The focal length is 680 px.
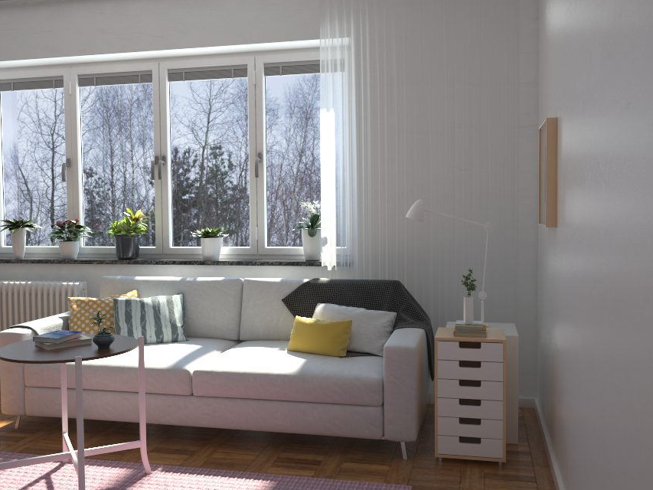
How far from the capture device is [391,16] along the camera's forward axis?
439cm

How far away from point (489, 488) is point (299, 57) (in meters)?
3.15

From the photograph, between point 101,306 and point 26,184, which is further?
point 26,184

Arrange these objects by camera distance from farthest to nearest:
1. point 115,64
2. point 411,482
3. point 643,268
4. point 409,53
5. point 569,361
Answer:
point 115,64
point 409,53
point 411,482
point 569,361
point 643,268

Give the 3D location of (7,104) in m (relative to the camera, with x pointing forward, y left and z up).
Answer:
(5.45, 2.57, 1.13)

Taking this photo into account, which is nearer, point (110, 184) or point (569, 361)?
point (569, 361)

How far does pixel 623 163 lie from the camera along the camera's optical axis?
1.73 meters

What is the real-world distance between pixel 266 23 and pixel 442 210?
1775 mm

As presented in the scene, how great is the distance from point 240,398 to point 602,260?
223 cm

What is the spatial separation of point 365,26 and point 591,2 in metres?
2.36

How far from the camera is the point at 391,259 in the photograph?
4.48m

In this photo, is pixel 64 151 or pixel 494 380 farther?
pixel 64 151

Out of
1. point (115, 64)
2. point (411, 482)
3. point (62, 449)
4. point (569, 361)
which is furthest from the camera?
point (115, 64)

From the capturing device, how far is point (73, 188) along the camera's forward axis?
5.31 metres

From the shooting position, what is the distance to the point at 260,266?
15.7 ft

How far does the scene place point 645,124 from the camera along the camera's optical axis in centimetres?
150

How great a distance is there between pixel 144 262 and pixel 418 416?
2413 mm

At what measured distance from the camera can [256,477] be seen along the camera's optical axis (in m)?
3.26

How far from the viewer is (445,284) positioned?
441 centimetres

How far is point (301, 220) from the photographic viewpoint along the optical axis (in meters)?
4.95

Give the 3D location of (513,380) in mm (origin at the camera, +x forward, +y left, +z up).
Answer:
(3710, -1018, -740)

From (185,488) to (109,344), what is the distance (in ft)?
2.48

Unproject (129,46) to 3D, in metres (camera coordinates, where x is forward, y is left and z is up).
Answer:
(4.91, 1.43, 1.44)
